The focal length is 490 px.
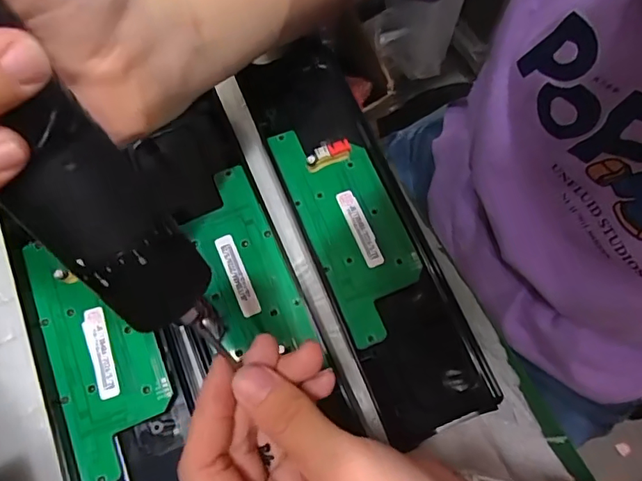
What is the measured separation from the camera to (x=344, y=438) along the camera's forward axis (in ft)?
0.588

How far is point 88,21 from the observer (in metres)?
0.143

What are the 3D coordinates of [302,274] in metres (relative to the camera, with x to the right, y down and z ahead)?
(-0.010, 0.020, 0.288)

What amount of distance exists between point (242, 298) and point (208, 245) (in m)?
0.037

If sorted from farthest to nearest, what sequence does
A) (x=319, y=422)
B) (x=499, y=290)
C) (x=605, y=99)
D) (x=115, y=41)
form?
(x=499, y=290) → (x=605, y=99) → (x=319, y=422) → (x=115, y=41)

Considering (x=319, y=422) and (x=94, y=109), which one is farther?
(x=319, y=422)

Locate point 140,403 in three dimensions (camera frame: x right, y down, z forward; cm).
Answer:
(-9.4, 8.5, 26.0)

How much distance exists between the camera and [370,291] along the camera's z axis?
10.64 inches

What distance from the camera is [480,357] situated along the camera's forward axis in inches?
10.57

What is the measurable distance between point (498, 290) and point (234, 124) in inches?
9.57

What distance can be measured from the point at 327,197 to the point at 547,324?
216mm

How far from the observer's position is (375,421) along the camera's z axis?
257mm

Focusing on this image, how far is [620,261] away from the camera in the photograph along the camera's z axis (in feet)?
0.851

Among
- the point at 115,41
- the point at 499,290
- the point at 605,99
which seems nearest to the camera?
the point at 115,41

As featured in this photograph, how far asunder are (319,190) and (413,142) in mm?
269

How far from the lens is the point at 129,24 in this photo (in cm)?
15.4

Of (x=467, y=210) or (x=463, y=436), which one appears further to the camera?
(x=467, y=210)

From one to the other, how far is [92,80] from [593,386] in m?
0.430

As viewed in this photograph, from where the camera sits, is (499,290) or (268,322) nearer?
(268,322)

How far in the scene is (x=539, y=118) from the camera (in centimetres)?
26.3

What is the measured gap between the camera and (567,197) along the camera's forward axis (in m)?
0.275

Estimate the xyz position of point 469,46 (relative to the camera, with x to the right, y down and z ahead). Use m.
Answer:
(0.347, -0.454, 1.122)

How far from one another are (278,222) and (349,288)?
62 millimetres
